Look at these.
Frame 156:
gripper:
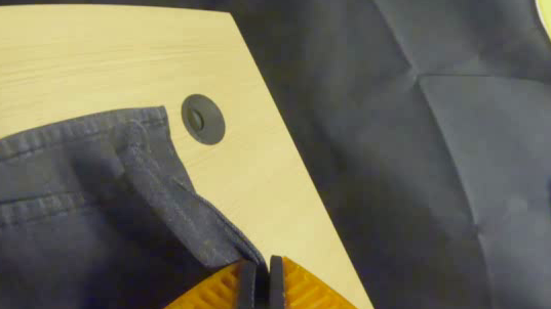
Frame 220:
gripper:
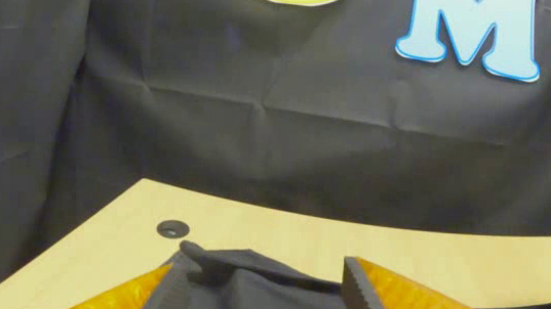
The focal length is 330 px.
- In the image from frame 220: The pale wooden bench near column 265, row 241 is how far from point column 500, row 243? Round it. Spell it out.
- Fifty-seven centimetres.
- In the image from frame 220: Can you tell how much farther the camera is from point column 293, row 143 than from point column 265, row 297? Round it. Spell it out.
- Forty-six centimetres.
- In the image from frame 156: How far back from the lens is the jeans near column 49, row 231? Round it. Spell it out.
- Nineteen centimetres.
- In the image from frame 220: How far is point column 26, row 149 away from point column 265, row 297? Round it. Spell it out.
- Ninety-two centimetres.
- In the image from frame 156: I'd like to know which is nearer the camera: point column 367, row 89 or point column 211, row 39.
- Point column 211, row 39.
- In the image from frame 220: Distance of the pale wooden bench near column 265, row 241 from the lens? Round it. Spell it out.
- Sixty-one centimetres.
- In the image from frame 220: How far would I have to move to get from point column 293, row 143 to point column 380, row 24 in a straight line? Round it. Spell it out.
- Forty-two centimetres.
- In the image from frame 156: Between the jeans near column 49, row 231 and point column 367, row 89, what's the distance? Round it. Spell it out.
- Fifty-nine centimetres.
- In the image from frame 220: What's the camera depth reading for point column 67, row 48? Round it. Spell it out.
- Ninety centimetres.
